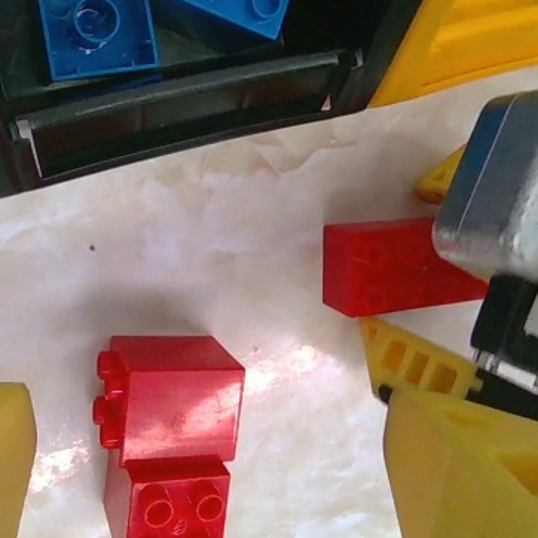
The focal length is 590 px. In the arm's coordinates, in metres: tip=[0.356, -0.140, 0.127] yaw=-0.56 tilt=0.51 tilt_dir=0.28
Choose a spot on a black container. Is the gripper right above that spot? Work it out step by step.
Black container: pixel (185, 116)
Going straight down, the gripper lands at: (94, 277)
Error right in the picture ≈ 0.020 m
Error up in the picture ≈ 0.053 m
Picture right, in the arm's axes = (cos(yaw), sin(yaw)) = (cos(-0.56), sin(-0.56)) = (0.847, -0.531)
Picture up, in the arm's axes = (-sin(yaw), cos(yaw)) = (0.531, 0.847)
Move = error right × picture right + error up × picture up = 0.020 × (0.847, -0.531) + 0.053 × (0.531, 0.847) = (0.045, 0.034) m
Goal = tip + move = (0.356, -0.140) + (0.045, 0.034) = (0.401, -0.106) m
Distance to move = √(0.045² + 0.034²) = 0.056 m
Lined up (within 0.02 m)? 0.056 ≥ 0.02, so no
